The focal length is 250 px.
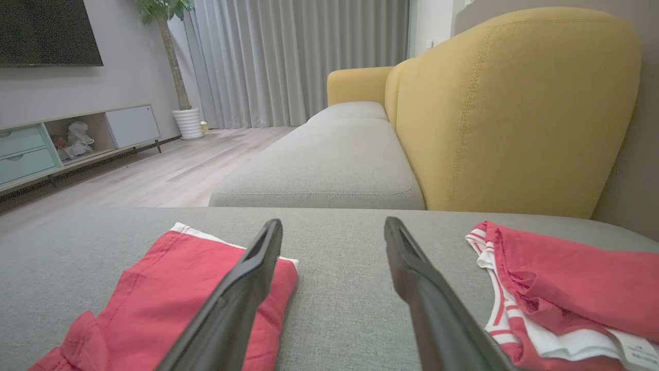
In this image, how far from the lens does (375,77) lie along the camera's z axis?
251.9 centimetres

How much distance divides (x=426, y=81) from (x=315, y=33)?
320.2 cm

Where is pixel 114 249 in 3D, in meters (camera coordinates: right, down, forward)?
(-0.301, 0.061, 0.346)

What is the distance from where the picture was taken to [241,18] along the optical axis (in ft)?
10.70

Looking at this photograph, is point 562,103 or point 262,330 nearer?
point 262,330

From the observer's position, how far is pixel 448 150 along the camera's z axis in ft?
1.66

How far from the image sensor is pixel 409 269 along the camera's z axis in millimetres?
83

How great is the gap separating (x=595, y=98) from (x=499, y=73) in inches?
6.21

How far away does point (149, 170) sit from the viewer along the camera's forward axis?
6.887 feet

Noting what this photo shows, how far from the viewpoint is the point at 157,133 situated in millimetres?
2599

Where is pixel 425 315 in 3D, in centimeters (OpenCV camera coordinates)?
(2.6, 3.0, 7.0)

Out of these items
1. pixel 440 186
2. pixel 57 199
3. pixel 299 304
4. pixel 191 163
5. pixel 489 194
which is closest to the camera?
pixel 299 304

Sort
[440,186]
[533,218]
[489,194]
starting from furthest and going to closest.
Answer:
1. [440,186]
2. [489,194]
3. [533,218]

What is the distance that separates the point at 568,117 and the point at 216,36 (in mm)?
4156

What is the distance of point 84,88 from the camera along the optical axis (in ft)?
7.11

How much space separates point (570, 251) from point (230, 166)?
7.053ft

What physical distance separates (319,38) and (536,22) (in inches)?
137.02

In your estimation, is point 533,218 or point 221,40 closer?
point 533,218

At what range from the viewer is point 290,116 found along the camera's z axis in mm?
3742

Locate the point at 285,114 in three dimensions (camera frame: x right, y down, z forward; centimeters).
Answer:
(-66.0, -135.6, 373.7)

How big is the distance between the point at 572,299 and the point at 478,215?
233mm

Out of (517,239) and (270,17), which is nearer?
(517,239)

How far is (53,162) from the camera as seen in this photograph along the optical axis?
1709 millimetres
